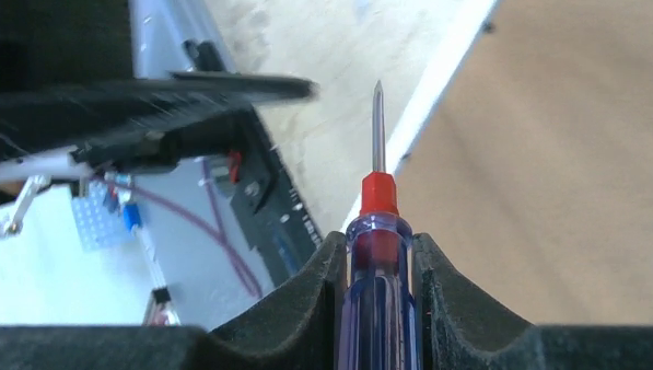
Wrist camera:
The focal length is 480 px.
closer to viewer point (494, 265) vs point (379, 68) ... point (494, 265)
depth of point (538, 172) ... 23 cm
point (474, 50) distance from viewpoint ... 25 cm
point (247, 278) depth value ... 57 cm
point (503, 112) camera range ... 24 cm
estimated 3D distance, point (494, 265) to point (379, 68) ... 16 cm
